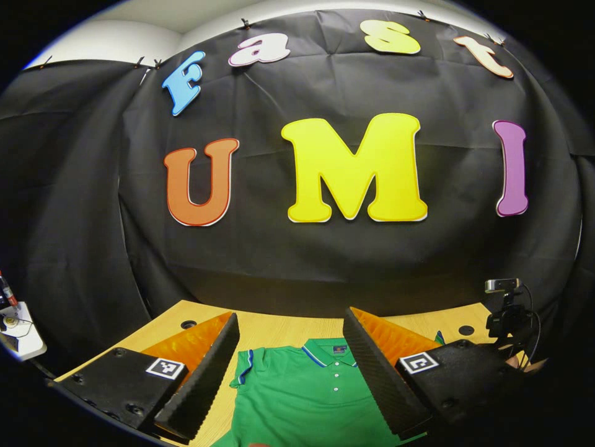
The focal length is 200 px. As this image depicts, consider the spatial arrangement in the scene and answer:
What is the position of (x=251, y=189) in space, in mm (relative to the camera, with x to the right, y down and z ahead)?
(-108, -92, 450)

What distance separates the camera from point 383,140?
1.200 ft

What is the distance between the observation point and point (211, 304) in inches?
22.84

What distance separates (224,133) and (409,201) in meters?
0.47

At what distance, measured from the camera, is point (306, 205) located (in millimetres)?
434

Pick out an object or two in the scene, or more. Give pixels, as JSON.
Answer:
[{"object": "black stand", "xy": [503, 310]}]

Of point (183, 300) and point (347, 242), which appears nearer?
point (347, 242)

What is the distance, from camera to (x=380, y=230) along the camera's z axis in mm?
420

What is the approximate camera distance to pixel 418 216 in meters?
0.40

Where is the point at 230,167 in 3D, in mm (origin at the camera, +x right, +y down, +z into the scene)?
(-163, -157, 450)

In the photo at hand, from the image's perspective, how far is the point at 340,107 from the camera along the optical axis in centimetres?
36.3

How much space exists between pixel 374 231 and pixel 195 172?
48.2cm

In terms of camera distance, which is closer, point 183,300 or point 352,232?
point 352,232

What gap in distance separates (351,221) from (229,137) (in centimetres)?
37.2

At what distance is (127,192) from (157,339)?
580mm

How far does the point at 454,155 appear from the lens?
1.122ft

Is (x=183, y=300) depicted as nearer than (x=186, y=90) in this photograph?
No

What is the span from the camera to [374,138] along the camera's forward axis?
0.37 meters
